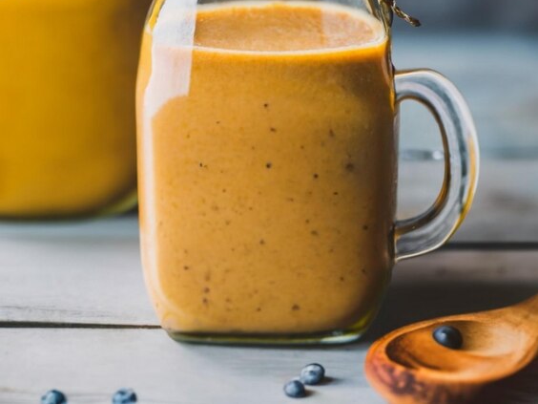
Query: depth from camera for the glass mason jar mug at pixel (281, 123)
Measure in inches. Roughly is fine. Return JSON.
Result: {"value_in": 19}
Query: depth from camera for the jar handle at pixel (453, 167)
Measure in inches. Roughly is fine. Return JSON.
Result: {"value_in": 21}
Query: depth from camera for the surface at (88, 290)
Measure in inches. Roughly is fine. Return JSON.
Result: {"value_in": 22}
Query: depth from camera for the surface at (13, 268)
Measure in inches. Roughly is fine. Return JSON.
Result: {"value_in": 22}
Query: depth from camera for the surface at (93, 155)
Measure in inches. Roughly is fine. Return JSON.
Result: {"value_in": 24}
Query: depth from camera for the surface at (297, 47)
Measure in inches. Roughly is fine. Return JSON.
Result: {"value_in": 19}
